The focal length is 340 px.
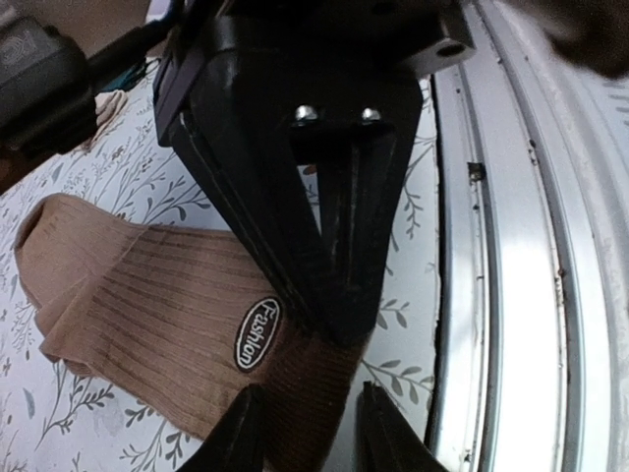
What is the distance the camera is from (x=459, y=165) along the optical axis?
0.132 m

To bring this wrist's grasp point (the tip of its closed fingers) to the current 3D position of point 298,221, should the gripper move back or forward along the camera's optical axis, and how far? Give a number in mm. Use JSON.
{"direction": "back", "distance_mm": 18}

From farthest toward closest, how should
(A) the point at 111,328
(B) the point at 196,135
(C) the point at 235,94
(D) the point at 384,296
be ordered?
(A) the point at 111,328 > (D) the point at 384,296 > (B) the point at 196,135 > (C) the point at 235,94

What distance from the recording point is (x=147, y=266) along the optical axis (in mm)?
152

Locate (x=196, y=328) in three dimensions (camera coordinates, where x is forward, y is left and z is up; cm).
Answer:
(12.7, 4.7, -3.9)

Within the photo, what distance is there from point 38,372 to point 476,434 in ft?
0.753

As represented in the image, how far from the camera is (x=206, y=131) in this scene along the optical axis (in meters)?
0.073

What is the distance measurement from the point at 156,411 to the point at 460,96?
0.206 meters

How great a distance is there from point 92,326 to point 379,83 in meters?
0.163

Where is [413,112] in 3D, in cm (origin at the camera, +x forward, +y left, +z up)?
(9.0, -3.0, 3.5)

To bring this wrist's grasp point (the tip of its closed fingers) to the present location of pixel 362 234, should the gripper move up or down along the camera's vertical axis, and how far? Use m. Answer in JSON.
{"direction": "up", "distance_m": 0.051}

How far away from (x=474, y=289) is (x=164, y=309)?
0.125m

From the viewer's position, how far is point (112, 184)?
21.7cm

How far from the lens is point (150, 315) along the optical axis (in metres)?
0.136

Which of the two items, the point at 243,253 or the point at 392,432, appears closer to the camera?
the point at 392,432

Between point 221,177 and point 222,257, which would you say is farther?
point 222,257

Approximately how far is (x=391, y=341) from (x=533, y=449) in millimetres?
60

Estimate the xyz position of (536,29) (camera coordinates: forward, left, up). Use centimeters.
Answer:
(16.6, -15.6, 14.1)

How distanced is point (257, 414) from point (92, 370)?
3.98 inches

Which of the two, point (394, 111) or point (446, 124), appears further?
point (446, 124)

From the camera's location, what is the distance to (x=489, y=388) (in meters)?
0.087

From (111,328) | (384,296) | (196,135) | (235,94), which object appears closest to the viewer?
(235,94)

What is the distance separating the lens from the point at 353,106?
77mm

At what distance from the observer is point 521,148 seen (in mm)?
126

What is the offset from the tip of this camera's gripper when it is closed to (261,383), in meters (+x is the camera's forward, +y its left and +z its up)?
(0.011, 0.017, 0.001)

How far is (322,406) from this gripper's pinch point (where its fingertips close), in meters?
0.004

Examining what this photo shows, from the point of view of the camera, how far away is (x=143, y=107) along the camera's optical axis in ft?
0.893
